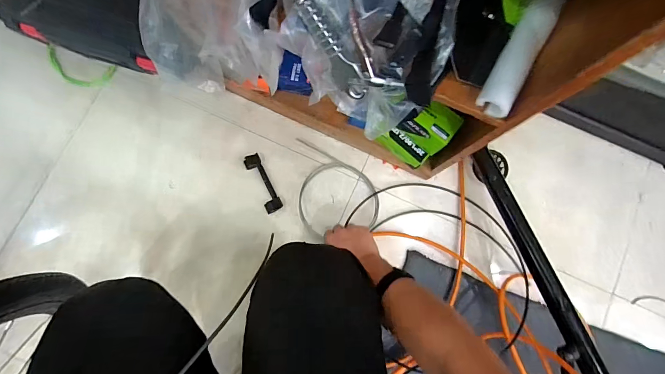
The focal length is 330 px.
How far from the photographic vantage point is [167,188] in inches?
28.16

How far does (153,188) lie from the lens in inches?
28.15

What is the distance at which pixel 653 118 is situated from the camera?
25.49 inches

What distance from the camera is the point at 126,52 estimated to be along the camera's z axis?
615mm

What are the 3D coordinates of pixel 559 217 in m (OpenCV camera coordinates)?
(0.495, 0.067, 0.726)

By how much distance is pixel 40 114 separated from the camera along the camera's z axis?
2.354 ft

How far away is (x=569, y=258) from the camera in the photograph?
0.73m

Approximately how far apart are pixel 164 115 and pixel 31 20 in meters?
0.26

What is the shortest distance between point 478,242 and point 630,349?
1.395 feet

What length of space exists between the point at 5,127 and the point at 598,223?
4.202 ft

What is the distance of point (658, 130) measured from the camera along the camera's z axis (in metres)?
0.67

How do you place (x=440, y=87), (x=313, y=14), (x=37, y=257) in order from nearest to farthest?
(x=313, y=14) < (x=440, y=87) < (x=37, y=257)

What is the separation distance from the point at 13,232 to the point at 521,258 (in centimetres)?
102.7

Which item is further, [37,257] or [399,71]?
[37,257]

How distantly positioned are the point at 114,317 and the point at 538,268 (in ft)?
2.13

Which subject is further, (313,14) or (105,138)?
(105,138)

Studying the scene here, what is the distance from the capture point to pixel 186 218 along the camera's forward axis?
27.84 inches

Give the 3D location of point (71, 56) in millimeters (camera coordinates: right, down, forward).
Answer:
(-582, -290, 742)

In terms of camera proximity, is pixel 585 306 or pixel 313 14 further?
pixel 585 306

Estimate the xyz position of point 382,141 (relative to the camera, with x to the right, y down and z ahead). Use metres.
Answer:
(0.096, -0.086, 0.634)

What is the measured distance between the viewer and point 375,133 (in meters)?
0.42

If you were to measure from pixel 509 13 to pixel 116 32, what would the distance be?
2.115 feet

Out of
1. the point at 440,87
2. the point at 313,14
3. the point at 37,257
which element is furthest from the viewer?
the point at 37,257
